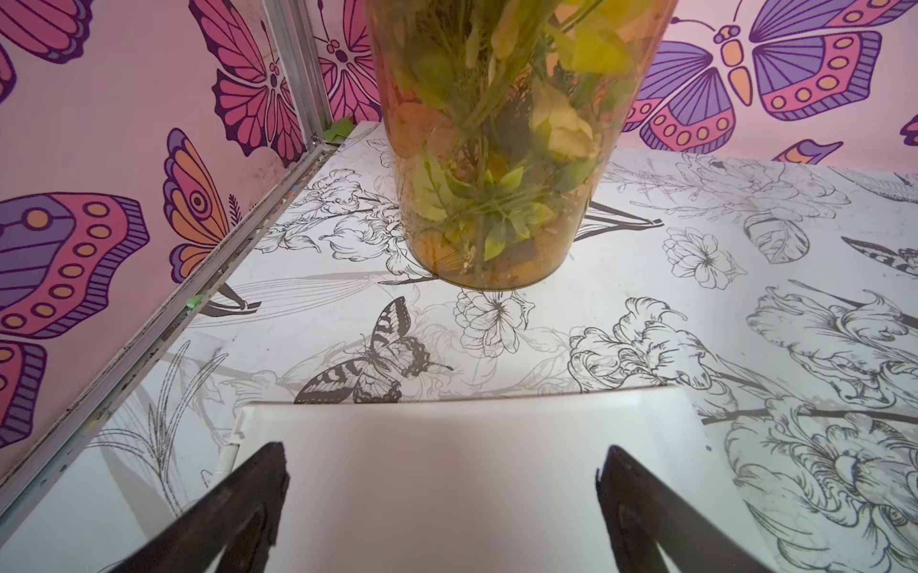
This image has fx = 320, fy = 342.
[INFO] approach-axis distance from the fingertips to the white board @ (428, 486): 36 millimetres.
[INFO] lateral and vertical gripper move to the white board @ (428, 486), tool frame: Left 7 millimetres and down 68 millimetres.
